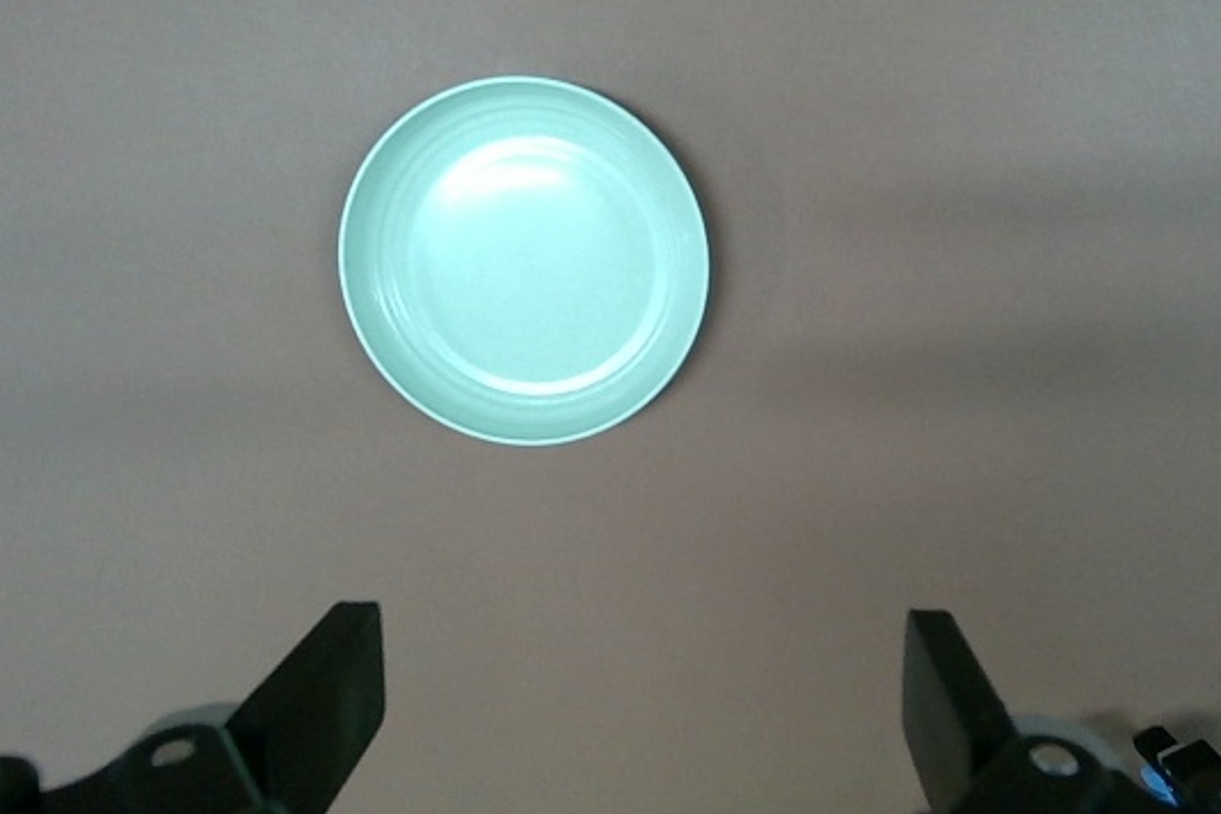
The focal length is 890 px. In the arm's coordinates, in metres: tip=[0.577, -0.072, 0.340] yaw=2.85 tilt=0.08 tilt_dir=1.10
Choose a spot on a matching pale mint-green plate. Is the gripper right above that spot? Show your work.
Matching pale mint-green plate: at (524, 252)
Where the gripper would land: (691, 335)
Gap right in the picture ≈ -0.093 m
Gap up in the picture ≈ 0.045 m
Picture right, in the arm's axes = (cos(yaw), sin(yaw)) = (cos(2.85), sin(2.85)) = (-0.958, 0.287)
Picture up, in the arm's axes = (-sin(yaw), cos(yaw)) = (-0.287, -0.958)
Move = gap right · picture right + gap up · picture up = -0.093 · (-0.958, 0.287) + 0.045 · (-0.287, -0.958) = (0.076, -0.070) m
Target = tip + move = (0.577, -0.072) + (0.076, -0.070) = (0.653, -0.142) m
Length of the move = √(0.076² + (-0.070)²) = 0.103 m
Lined up (within 0.02 m)? 0.103 ≥ 0.02, so no
